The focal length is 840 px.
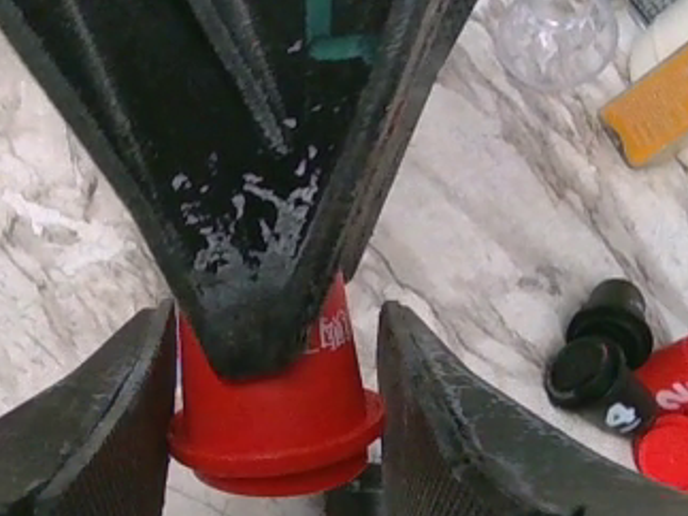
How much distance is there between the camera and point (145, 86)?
0.11 m

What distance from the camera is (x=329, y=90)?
104 mm

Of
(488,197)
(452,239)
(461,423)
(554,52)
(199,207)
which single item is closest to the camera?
(461,423)

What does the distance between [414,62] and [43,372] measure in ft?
0.64

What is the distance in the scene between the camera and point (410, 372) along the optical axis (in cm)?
11.0

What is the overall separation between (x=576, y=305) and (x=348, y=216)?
0.33 metres

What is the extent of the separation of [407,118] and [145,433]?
0.06 m

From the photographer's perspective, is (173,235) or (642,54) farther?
(642,54)

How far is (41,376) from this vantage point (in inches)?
10.14

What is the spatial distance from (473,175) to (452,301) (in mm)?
80

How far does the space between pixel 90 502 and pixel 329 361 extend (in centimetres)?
5.7

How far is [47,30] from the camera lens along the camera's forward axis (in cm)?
10.1

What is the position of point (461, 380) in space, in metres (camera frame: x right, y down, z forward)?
(0.015, 0.015, 0.108)

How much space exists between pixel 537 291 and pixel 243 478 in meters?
0.30

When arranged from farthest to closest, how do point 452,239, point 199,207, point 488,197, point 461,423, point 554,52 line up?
point 554,52, point 488,197, point 452,239, point 199,207, point 461,423

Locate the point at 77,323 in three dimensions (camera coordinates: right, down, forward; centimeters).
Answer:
(-8.8, 2.1, 27.2)

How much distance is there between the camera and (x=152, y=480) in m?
0.11

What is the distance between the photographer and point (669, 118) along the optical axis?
1.565ft

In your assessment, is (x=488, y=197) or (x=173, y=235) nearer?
(x=173, y=235)

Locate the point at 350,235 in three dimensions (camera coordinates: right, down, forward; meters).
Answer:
(0.001, -0.003, 0.120)

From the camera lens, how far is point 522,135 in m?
0.46

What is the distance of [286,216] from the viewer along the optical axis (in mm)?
112

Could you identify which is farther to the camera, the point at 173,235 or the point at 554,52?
the point at 554,52
